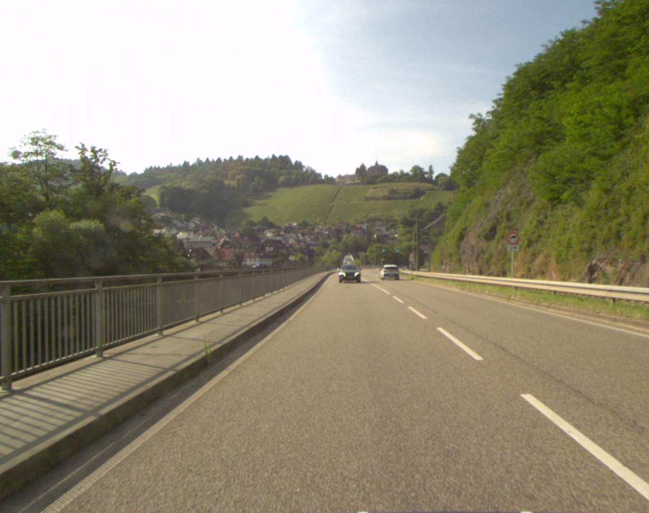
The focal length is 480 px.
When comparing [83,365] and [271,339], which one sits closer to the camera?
[83,365]

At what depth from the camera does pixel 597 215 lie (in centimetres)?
3001

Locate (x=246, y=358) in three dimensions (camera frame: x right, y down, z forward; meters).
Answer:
(-1.39, 1.91, 9.10)

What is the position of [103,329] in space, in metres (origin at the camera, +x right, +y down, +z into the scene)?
(-3.32, 1.13, 7.67)

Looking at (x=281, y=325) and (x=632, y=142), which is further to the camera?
(x=632, y=142)

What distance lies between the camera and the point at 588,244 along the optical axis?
98.6ft

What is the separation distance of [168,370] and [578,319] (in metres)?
10.6

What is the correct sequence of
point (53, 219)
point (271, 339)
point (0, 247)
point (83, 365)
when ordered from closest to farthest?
1. point (83, 365)
2. point (271, 339)
3. point (0, 247)
4. point (53, 219)

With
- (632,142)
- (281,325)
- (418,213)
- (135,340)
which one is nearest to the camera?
(135,340)

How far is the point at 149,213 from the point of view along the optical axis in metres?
81.0

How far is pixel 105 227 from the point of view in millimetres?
55661

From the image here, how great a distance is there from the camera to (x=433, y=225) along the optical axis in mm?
56223

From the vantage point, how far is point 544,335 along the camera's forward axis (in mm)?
10154

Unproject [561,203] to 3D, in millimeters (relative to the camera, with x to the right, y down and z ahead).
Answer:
(19010, -4172, 37109)

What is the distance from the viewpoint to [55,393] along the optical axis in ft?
20.1

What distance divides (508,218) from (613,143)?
16.5m

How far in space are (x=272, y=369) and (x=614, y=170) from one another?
3037 centimetres

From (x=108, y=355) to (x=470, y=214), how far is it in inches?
2330

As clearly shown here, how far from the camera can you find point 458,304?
18275mm

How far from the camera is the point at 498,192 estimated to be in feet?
177

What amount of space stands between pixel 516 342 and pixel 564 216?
30239mm

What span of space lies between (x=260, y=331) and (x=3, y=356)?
6.66 meters

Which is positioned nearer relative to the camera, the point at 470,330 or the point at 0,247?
the point at 470,330
